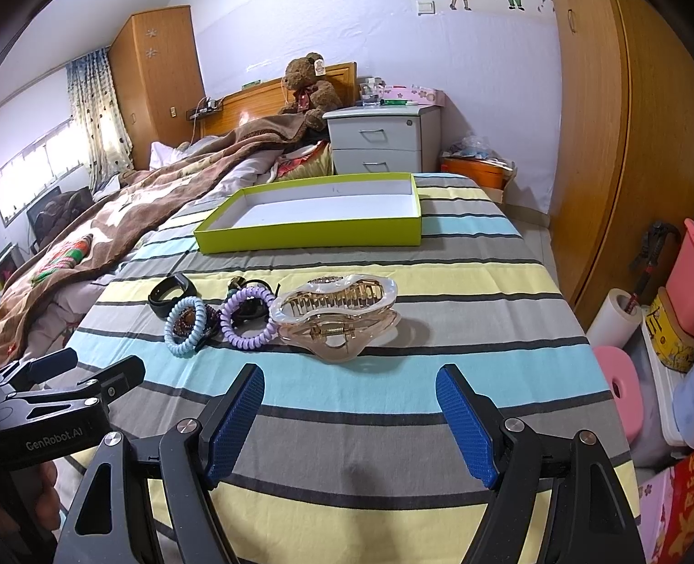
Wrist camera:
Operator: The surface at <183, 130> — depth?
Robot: 176.3cm or so.
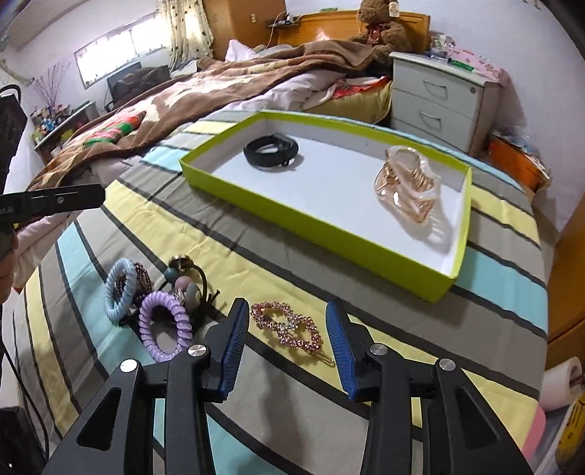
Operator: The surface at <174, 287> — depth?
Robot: 16.6cm or so.
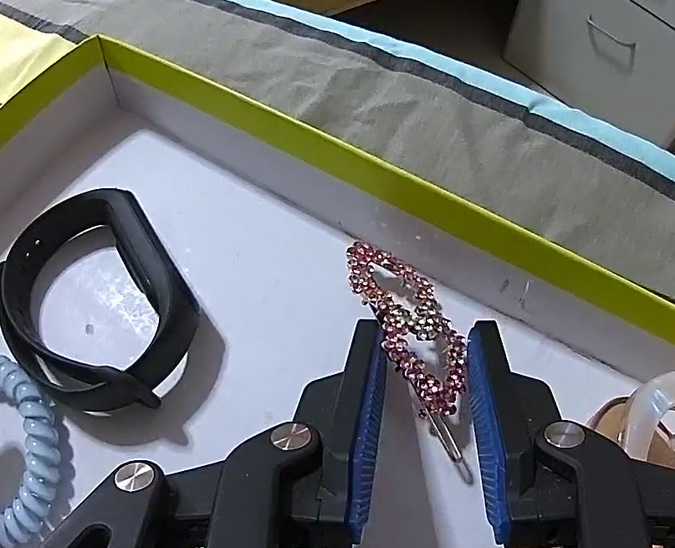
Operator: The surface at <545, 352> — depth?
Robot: 13.2cm or so.
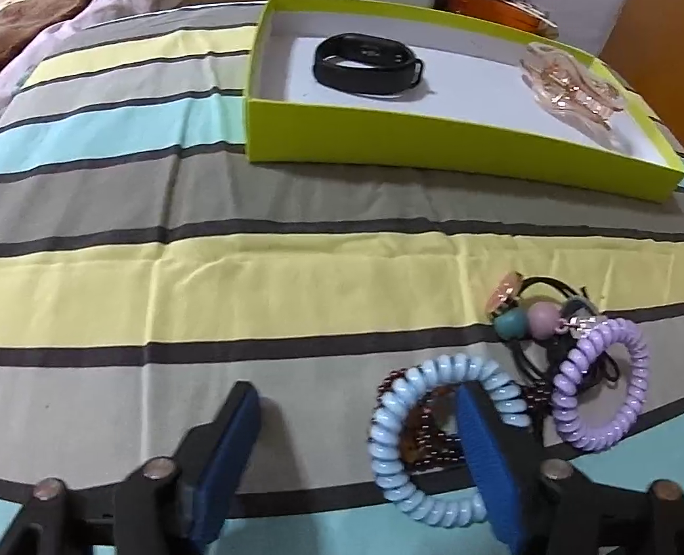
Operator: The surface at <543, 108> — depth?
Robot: 24.7cm or so.
